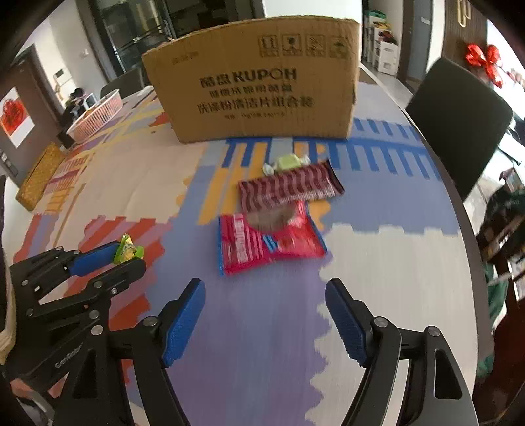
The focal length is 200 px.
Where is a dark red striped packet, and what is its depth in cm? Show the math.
Pixel: (310, 182)
Endpoints: (240, 199), (336, 176)
Size in the image = √((336 − 240)² + (199 − 176)²) = 99 px
Real size ≈ 9.6 cm
Distance from the camera = focal length × real size / size in the image = 200 × 9.6 / 99 = 19.4 cm
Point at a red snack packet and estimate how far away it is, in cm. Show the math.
Pixel: (258, 238)
Endpoints: (219, 245), (316, 227)
Size in the image = √((316 − 219)² + (245 − 227)²) = 99 px
Real size ≈ 7.9 cm
Distance from the camera = focal length × real size / size in the image = 200 × 7.9 / 99 = 16.0 cm
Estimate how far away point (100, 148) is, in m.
0.354
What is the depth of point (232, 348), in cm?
12.9
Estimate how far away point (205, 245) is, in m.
0.177
